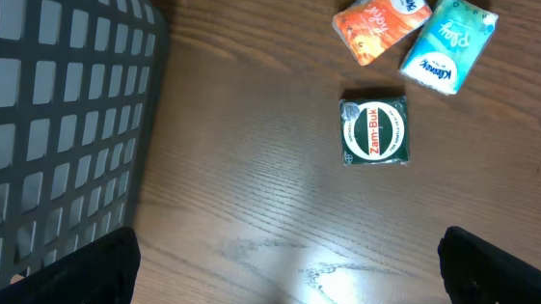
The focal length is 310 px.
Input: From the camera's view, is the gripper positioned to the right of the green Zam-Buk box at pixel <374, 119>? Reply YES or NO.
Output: NO
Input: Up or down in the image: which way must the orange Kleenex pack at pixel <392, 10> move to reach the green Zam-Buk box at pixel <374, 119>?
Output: down
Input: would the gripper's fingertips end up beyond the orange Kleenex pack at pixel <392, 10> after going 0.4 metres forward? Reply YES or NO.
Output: YES
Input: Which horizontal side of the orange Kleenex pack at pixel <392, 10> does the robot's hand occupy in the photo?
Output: left
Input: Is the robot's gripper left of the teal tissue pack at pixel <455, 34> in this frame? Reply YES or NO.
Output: YES
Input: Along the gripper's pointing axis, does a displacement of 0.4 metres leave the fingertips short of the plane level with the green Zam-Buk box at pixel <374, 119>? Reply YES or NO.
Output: NO
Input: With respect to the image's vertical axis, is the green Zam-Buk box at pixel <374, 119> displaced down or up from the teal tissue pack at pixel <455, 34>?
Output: down
